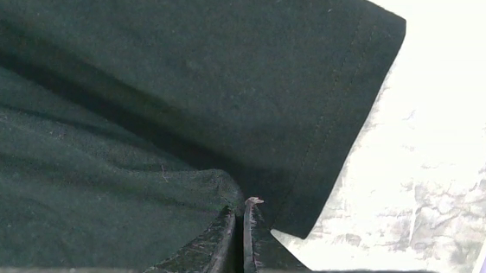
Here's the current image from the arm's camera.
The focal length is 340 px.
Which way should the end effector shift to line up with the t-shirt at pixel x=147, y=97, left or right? Left for the t-shirt at pixel x=147, y=97.
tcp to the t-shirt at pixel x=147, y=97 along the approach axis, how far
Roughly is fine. The t-shirt at pixel x=147, y=97 is 2 in ahead.
